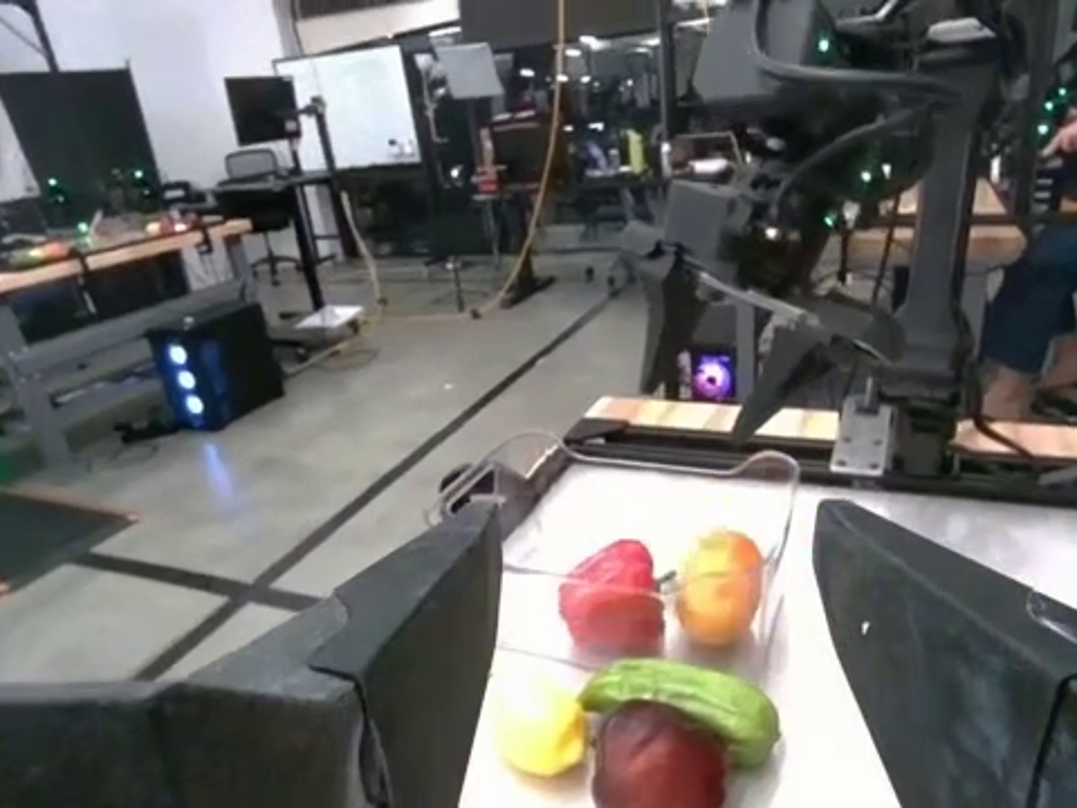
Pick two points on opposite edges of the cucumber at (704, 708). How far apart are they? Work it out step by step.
Actual size: about 11.6 cm
Endpoints: (602, 671), (780, 737)
Apparent size = sqrt((780 - 602)^2 + (737 - 671)^2) = 190 px
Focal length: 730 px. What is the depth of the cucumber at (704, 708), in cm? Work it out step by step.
Distance = focal length * actual size / apparent size = 730 * 11.6 / 190 = 44.6 cm
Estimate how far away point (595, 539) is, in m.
0.684
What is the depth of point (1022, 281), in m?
2.111
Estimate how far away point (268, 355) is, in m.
3.646
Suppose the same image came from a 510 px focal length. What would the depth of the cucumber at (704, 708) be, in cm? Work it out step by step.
Distance = focal length * actual size / apparent size = 510 * 11.6 / 190 = 31.1 cm
